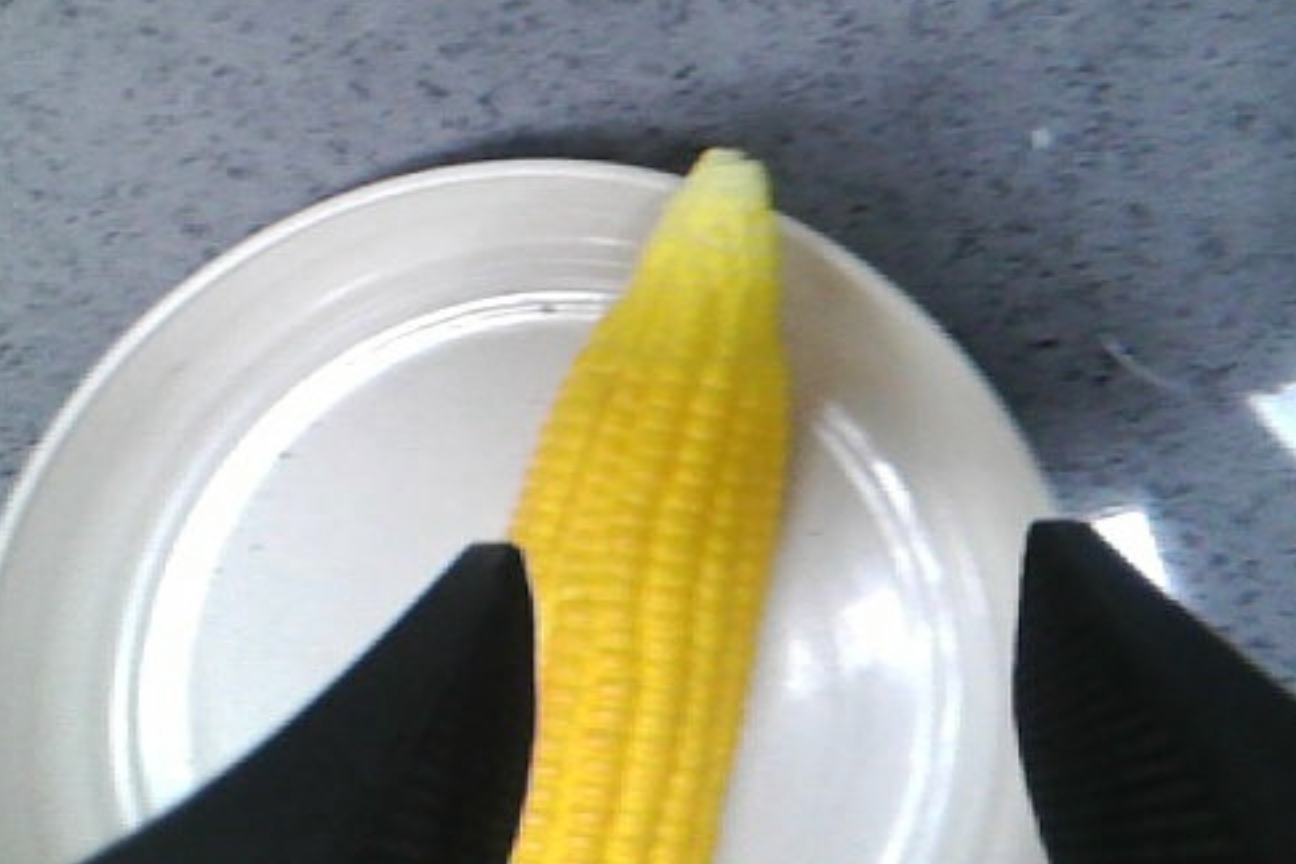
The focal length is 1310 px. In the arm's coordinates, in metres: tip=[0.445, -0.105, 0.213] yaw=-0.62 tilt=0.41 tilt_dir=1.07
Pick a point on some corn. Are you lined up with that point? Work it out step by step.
Corn: pixel (646, 529)
Going straight down, the gripper lands at: (787, 486)
Gap right in the picture ≈ -0.021 m
Gap up in the picture ≈ -0.005 m
Picture right, in the arm's axes = (cos(yaw), sin(yaw)) = (cos(-0.62), sin(-0.62)) = (0.814, -0.581)
Picture up, in the arm's axes = (-sin(yaw), cos(yaw)) = (0.581, 0.814)
Move = gap right × picture right + gap up × picture up = -0.021 × (0.814, -0.581) + (-0.005) × (0.581, 0.814) = (-0.020, 0.008) m
Target = tip + move = (0.445, -0.105) + (-0.020, 0.008) = (0.425, -0.097) m
Distance to move = √((-0.020)² + 0.008²) = 0.022 m
Lined up (within 0.02 m)? 0.022 ≥ 0.02, so no
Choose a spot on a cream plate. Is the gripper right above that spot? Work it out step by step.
Cream plate: pixel (313, 422)
Going straight down, the gripper lands at: (787, 486)
Gap right in the picture ≈ -0.090 m
Gap up in the picture ≈ 0.007 m
Picture right, in the arm's axes = (cos(yaw), sin(yaw)) = (cos(-0.62), sin(-0.62)) = (0.814, -0.581)
Picture up, in the arm's axes = (-sin(yaw), cos(yaw)) = (0.581, 0.814)
Move = gap right × picture right + gap up × picture up = -0.090 × (0.814, -0.581) + 0.007 × (0.581, 0.814) = (-0.069, 0.058) m
Target = tip + move = (0.445, -0.105) + (-0.069, 0.058) = (0.376, -0.047) m
Distance to move = √((-0.069)² + 0.058²) = 0.090 m
Lined up (within 0.02 m)? 0.090 ≥ 0.02, so no
